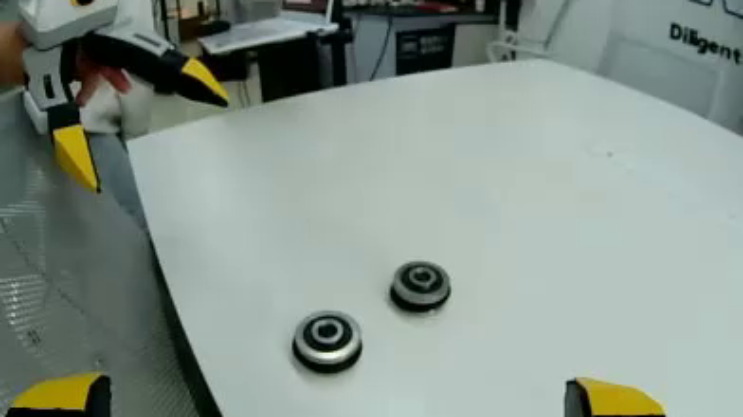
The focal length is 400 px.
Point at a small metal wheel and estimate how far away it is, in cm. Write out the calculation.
Position in the image: (326, 342)
Endpoints: (292, 342), (361, 342)
Apparent size = 361 − 292 = 69 px
Real size ≈ 4.3 cm
Distance from the camera = focal length × real size / apparent size = 400 × 4.3 / 69 = 24.9 cm
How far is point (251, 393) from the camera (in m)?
0.219
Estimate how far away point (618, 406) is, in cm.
7.3
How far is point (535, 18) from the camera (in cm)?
207.6
